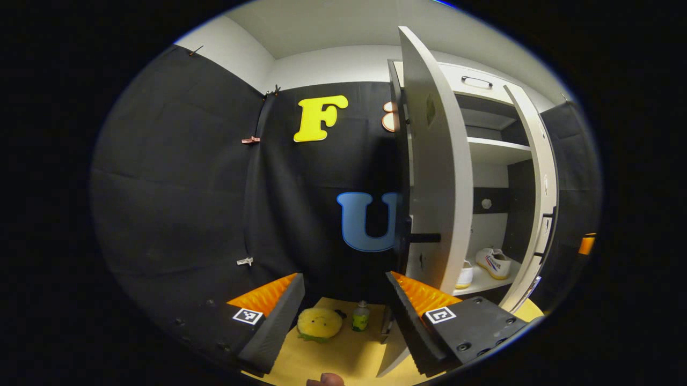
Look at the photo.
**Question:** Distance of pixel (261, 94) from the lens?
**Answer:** 864 mm

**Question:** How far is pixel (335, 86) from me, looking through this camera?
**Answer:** 871 mm

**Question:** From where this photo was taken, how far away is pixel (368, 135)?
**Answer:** 820 mm

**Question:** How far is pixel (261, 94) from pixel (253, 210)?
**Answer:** 856 mm

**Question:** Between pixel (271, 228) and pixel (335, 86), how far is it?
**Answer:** 1023 mm

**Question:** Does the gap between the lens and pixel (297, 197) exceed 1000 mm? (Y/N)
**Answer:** N

